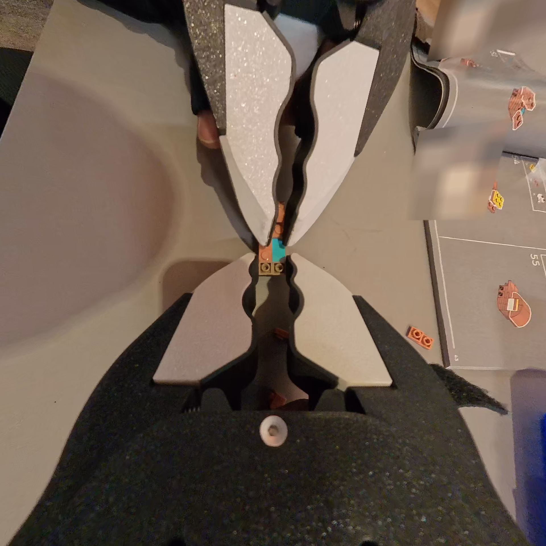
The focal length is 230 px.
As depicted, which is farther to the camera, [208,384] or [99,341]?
[99,341]

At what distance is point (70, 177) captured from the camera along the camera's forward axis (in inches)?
5.74

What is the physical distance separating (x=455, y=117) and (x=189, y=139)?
0.20 meters

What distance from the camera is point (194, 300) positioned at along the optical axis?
3.59 inches

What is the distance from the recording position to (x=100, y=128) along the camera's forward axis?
157 mm

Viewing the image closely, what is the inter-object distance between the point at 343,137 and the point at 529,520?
0.814 feet

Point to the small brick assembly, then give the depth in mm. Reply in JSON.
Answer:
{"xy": [272, 260], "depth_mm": 136}

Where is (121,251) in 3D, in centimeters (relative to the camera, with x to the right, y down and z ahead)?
(-9.3, -1.3, 14.0)

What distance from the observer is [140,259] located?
140 mm

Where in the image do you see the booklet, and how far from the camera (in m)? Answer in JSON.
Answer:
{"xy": [484, 295], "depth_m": 0.170}

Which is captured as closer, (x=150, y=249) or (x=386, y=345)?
(x=386, y=345)

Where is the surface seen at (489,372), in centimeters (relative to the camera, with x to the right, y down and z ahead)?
(15.0, 6.9, 15.9)

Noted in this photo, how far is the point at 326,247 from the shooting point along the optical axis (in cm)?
16.2

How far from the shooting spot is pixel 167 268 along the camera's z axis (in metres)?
0.14

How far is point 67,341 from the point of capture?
124 mm

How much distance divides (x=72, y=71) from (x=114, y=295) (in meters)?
0.17

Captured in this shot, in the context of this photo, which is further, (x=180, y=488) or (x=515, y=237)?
(x=515, y=237)

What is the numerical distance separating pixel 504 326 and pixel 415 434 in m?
0.17

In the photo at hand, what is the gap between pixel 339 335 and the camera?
3.04 inches
